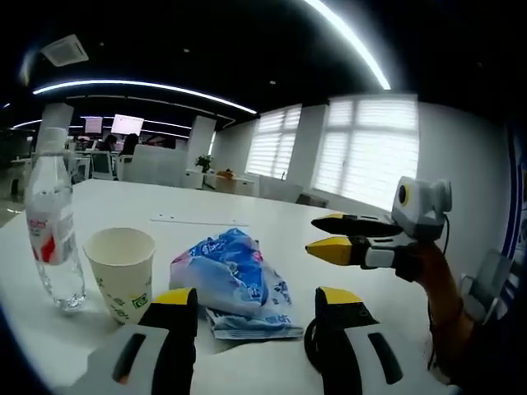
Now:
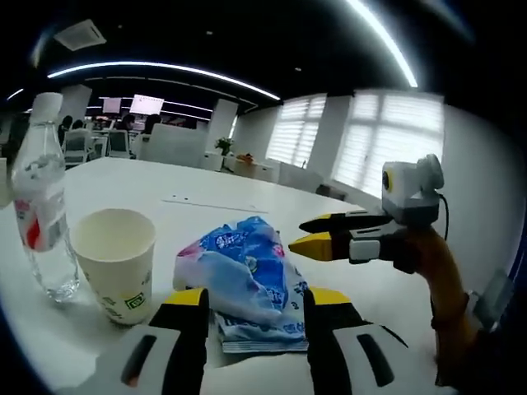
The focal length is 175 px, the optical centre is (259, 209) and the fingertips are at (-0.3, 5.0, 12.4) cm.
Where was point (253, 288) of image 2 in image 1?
[235, 285]
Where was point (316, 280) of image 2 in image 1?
[295, 280]
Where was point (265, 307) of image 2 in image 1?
[246, 300]
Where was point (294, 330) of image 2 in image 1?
[274, 320]
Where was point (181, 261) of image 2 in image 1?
[175, 266]
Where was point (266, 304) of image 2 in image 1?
[247, 298]
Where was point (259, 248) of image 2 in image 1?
[240, 255]
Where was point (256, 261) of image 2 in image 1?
[237, 265]
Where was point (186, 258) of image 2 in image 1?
[179, 264]
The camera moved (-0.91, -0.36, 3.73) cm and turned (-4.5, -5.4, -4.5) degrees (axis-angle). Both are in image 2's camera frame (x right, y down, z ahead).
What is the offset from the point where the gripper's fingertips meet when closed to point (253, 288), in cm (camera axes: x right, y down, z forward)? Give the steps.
Match in image 1: (235, 285)
Lens distortion: small
Without the rotation = (235, 285) rotated by (4.5, 5.4, 4.5) degrees = (247, 267)
Shift in y = 267 - 288 = -21 px
Pixels from centre = 267 - 209 = 58 px
Depth = (focal length · move down - pixels from centre · move ahead) / shift = (175 · (-0.36) - 58 · 3.73) / (-21) = (-63 - 216.34) / (-21) = -279.34 / (-21) = 13.3 cm
Right of the camera ≈ -0.5 cm
Down from the camera ≈ 6.4 cm
From the fingertips = (right, down, depth) - fingertips = (-0.5, 6.4, 13.3) - (-0.3, 5.0, 12.4) = (-0.2, 1.4, 0.9) cm
Between the fingers? maybe
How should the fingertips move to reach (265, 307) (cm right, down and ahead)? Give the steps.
Match in image 1: (246, 300)
Lens distortion: large, but it has little effect on this depth
Without the rotation = (246, 300) rotated by (4.5, 5.4, 4.5) degrees = (256, 282)
Shift in y = 282 - 307 = -25 px
Pixels from centre = 282 - 209 = 73 px
Depth = (focal length · move down - pixels from centre · move ahead) / shift = (175 · (-0.36) - 73 · 3.73) / (-25) = (-63 - 272.29) / (-25) = -335.29 / (-25) = 13.4 cm
Right of the camera ≈ 0.5 cm
Down from the camera ≈ 8.4 cm
From the fingertips = (right, down, depth) - fingertips = (0.5, 8.4, 13.4) - (-0.3, 5.0, 12.4) = (0.8, 3.4, 1.0) cm
Between the fingers? no
